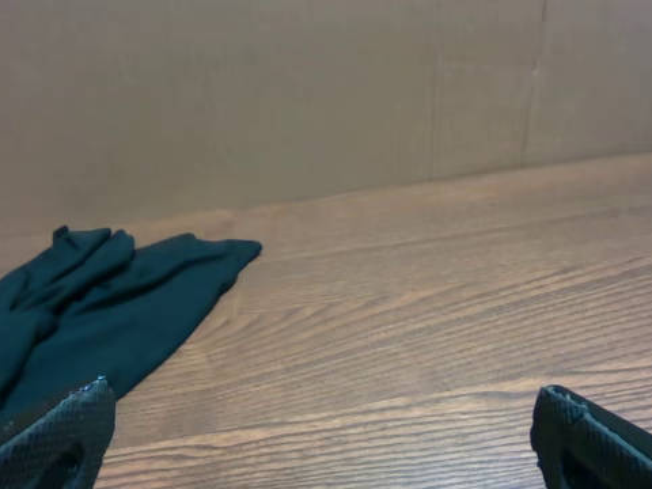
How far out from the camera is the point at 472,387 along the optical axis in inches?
12.20

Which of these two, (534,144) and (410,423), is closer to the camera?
(410,423)

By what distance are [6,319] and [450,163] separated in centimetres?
55.3

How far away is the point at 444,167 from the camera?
636 mm

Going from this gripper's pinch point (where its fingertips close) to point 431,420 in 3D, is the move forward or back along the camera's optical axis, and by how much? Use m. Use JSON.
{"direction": "forward", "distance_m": 0.194}

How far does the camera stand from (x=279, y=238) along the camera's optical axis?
1.733 feet

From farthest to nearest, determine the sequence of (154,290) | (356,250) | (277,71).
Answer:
(277,71), (356,250), (154,290)

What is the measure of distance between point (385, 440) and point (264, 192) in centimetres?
40.8

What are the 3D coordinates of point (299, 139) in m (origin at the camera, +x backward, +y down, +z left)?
(-0.582, -0.139, 0.035)

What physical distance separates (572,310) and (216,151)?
17.43 inches

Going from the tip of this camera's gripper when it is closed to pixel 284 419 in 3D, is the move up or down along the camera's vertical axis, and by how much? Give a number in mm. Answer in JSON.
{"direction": "down", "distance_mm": 85}

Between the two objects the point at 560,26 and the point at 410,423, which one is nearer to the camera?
the point at 410,423

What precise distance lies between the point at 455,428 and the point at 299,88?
0.426 meters

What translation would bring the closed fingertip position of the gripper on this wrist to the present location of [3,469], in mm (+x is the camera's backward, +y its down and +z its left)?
(31, -1, 46)

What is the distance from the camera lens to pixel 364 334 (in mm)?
368

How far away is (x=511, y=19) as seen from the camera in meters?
0.547

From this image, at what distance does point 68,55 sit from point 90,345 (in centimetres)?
33.9

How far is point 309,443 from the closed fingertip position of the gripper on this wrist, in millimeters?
209

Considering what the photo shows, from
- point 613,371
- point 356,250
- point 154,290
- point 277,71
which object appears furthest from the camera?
point 277,71

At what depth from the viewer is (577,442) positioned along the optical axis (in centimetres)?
7.9

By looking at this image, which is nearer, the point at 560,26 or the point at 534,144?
the point at 560,26

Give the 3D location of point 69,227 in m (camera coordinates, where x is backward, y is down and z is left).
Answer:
(-0.601, -0.023, 0.351)

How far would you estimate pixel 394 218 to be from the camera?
0.549 metres

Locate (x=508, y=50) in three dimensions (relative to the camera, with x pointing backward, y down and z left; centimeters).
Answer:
(-56.6, -25.0, -23.5)

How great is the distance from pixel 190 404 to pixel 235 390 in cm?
3.3

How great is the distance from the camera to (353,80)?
55.3 centimetres

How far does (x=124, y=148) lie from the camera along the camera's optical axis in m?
0.556
